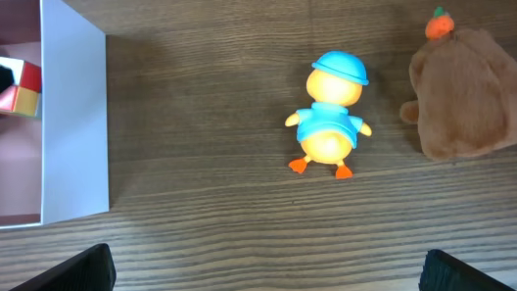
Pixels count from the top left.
<question>Move the jaws to point at the blue cap near column 338, row 62: how far each way, in centimeters?</question>
<answer>right 5.6 centimetres, up 2.1 centimetres</answer>
<question>If the end effector travels 8 centimetres straight along where it's pointed, does it stop short of the brown plush near column 475, row 112? True or false?</question>
<answer>true</answer>
<question>side-to-side offset of the brown plush near column 475, row 112 from fingertips
I need it in centimeters.</question>
<answer>right 15.5 centimetres</answer>
